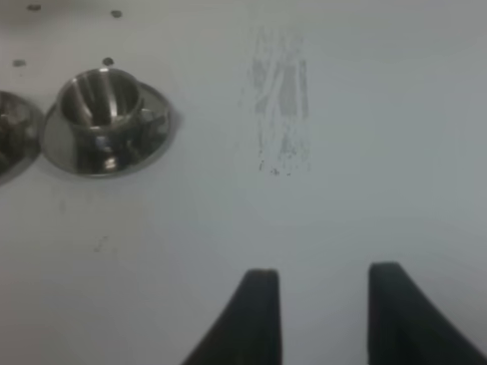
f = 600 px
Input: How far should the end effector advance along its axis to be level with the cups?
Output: 319 mm from the fingertips.
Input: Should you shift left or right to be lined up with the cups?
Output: Left, no doubt.
